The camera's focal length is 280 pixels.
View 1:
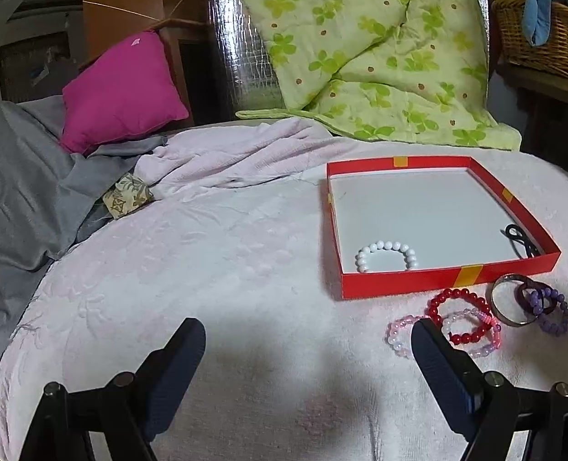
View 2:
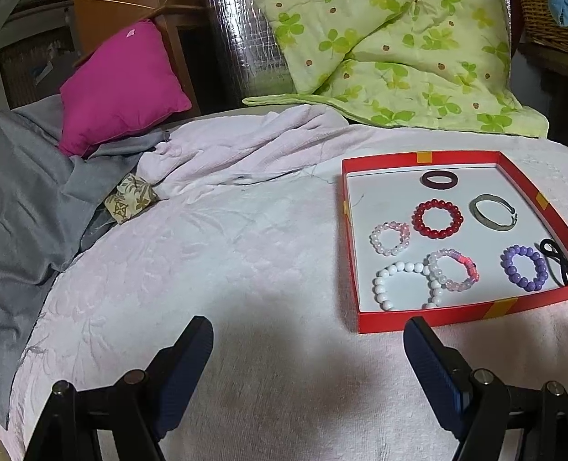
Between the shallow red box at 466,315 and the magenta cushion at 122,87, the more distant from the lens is the magenta cushion.
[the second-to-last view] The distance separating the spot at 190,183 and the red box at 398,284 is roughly 48 cm.
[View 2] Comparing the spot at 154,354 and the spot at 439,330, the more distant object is the spot at 154,354.
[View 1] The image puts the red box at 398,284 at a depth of 24 cm.
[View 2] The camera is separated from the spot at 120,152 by 59 cm.
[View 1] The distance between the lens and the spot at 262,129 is 58 cm.
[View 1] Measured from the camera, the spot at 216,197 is 50 cm away.
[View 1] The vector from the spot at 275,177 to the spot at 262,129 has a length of 12 cm.
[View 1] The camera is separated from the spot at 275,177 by 55 cm.
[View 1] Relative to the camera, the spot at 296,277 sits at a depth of 29 cm.
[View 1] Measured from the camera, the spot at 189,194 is 55 cm away.
